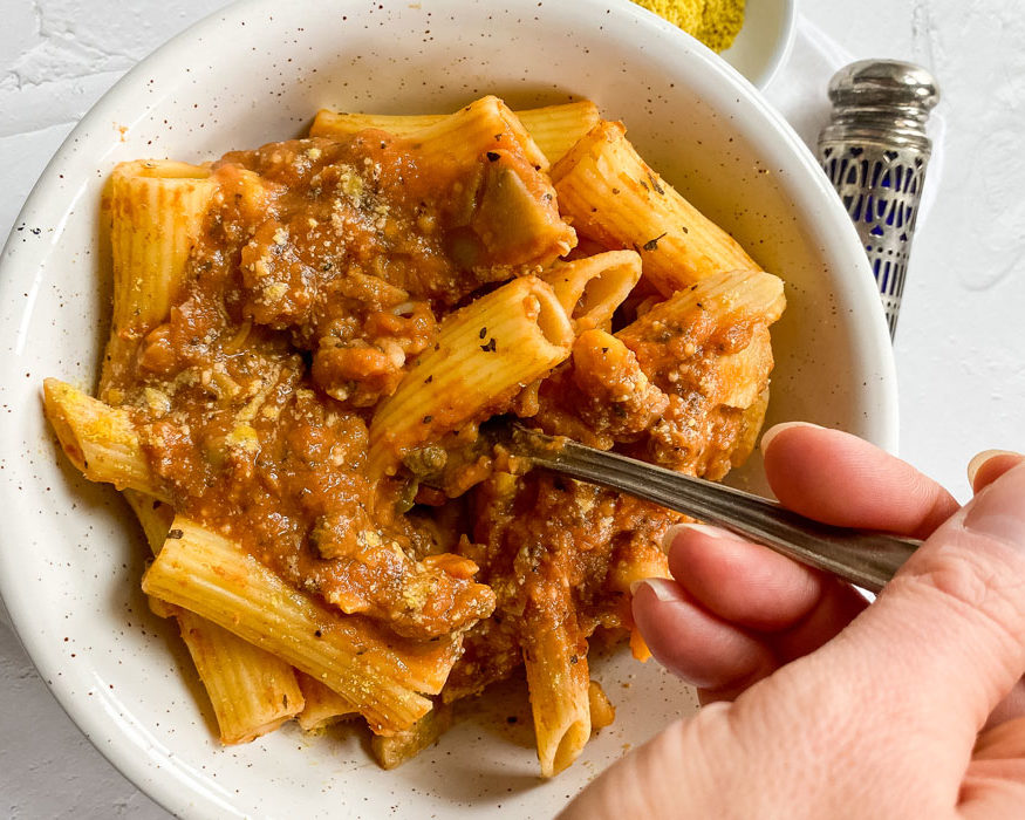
The surface at (349, 339) appears at a camera distance of 240 millimetres.
The picture puts the silver shaker cap at a depth of 308 millimetres.
Looking through the camera, the surface at (822, 321) is about 265 millimetres away.
By my estimate, the pasta tube at pixel (300, 628) is 235 millimetres from the camera.
Comparing the metal spoon with the pepper shaker, the nearer to the camera is the metal spoon.
The Euclidean distance from the silver shaker cap at pixel (881, 103) to the pasta tube at pixel (300, 628) measures 166 millimetres.
The surface at (957, 110) is at a depth of 340 millimetres.
